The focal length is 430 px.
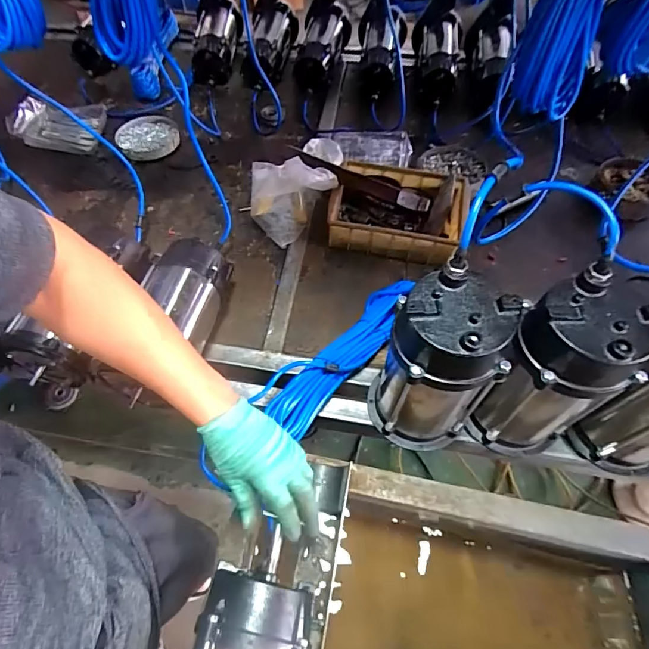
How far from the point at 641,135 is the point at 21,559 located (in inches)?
51.09

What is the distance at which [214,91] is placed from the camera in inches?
43.11

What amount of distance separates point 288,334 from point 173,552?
1.209ft

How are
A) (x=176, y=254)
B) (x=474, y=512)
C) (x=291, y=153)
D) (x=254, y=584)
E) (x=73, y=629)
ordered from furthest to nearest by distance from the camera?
(x=291, y=153), (x=176, y=254), (x=474, y=512), (x=254, y=584), (x=73, y=629)

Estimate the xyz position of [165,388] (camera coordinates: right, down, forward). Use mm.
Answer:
(-167, 68, 430)

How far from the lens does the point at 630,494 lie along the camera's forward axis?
1272 millimetres

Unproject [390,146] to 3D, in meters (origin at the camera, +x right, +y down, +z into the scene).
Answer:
(0.130, -0.369, 0.939)

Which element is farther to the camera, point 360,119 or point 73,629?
point 360,119

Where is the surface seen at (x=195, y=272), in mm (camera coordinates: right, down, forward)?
(-200, -79, 644)

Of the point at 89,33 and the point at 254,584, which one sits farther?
the point at 89,33

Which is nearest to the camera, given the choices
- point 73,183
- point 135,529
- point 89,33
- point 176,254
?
point 135,529

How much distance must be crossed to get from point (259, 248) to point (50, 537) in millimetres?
592

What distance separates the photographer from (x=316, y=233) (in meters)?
0.91

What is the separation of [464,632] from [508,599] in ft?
0.29

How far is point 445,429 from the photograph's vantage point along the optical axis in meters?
0.61

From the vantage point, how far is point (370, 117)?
1.08m

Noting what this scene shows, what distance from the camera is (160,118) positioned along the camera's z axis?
100.4 centimetres

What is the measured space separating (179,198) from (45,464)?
25.25 inches

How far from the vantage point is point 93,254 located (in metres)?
0.39

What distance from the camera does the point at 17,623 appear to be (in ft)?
0.81

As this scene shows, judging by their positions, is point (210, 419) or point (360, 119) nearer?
point (210, 419)

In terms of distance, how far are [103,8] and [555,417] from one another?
2.525 feet

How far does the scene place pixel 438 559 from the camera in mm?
690
